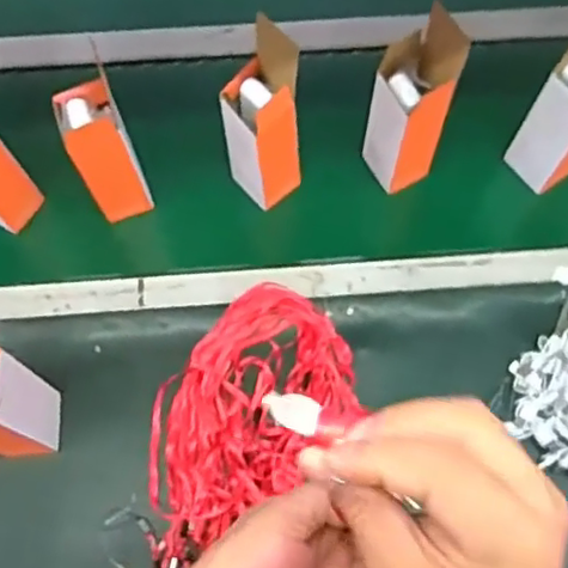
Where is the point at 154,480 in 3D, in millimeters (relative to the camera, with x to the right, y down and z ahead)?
(-133, 201, 754)

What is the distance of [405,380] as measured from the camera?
81.0cm

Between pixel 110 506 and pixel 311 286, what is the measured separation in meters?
0.318

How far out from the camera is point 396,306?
0.819 metres

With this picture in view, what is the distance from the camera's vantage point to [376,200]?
1008mm

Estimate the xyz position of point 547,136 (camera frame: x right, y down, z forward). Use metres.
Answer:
(0.291, -0.163, 0.794)

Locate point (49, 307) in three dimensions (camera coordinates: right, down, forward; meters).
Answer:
(-0.265, 0.027, 0.827)

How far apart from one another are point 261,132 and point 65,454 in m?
0.399

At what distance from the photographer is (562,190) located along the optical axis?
969 millimetres

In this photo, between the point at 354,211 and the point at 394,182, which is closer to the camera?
the point at 394,182

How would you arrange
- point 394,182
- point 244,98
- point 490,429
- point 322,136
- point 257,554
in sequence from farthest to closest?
point 322,136
point 394,182
point 244,98
point 257,554
point 490,429

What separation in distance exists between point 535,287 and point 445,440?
60.5 cm

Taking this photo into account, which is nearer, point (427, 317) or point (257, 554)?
point (257, 554)

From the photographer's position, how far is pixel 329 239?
3.355ft

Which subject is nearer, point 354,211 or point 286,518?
point 286,518

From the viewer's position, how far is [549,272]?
0.834m

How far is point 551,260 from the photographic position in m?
0.848

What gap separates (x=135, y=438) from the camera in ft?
2.530

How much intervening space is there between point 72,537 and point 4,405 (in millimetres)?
190

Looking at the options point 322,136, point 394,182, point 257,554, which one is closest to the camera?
point 257,554

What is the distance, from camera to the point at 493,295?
81.3 centimetres

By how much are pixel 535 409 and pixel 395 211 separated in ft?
1.181

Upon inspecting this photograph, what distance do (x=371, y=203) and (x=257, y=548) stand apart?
2.266 ft
